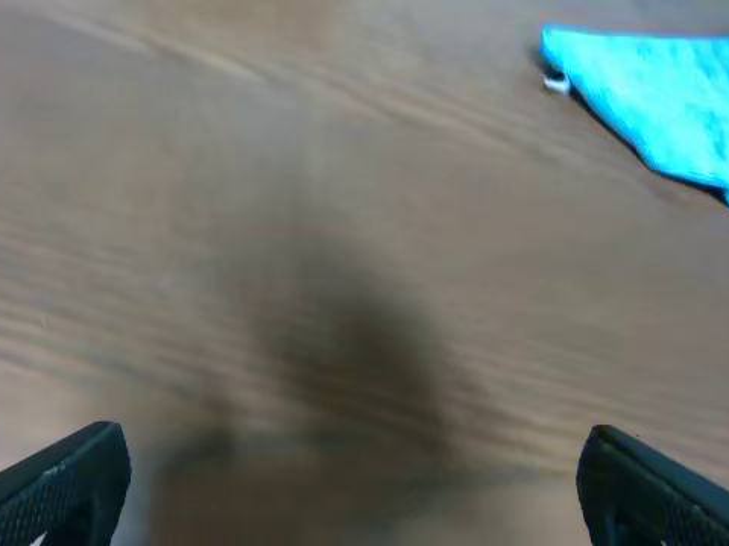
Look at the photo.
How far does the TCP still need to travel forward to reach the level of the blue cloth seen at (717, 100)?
Close to 33.8 centimetres.

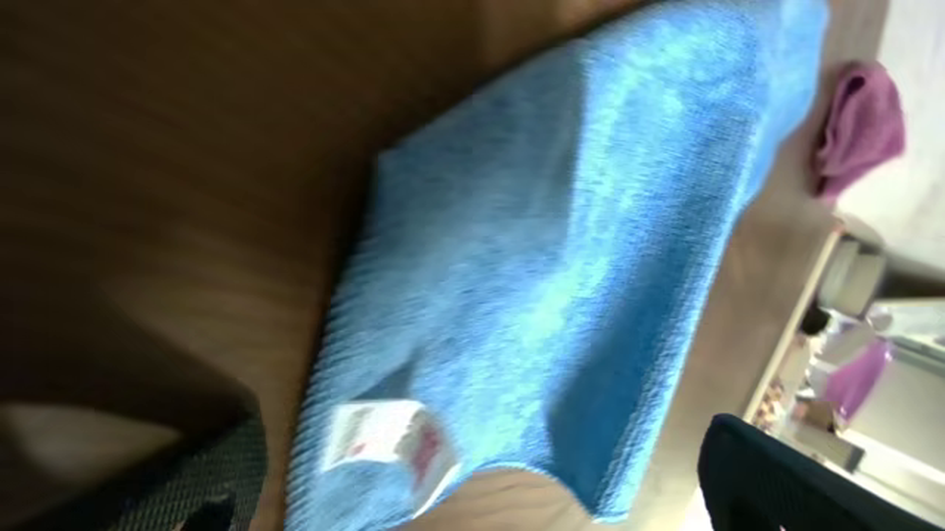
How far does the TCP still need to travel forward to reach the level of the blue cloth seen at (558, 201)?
Close to 5.7 centimetres.

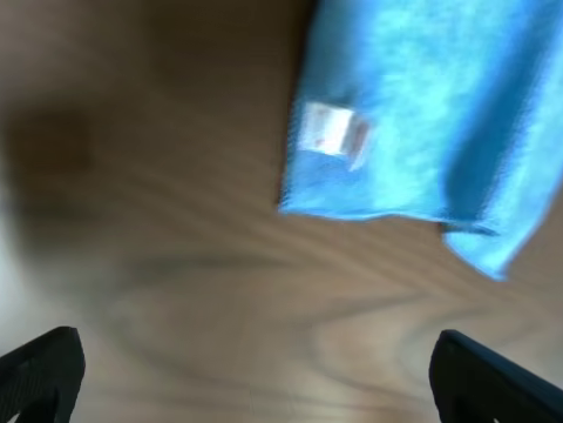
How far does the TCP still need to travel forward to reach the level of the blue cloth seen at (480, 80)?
Close to 14.8 centimetres.

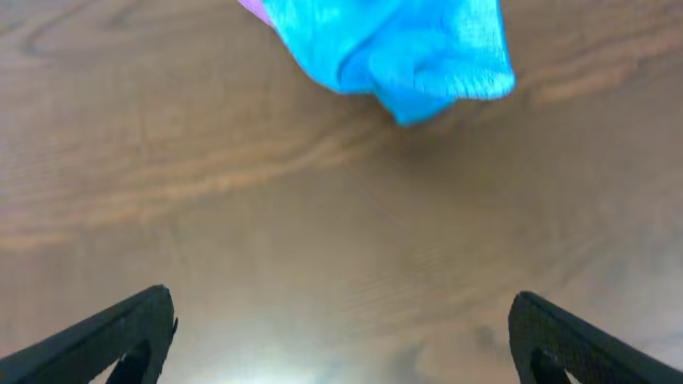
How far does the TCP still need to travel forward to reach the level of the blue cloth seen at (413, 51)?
Close to 25.7 centimetres.

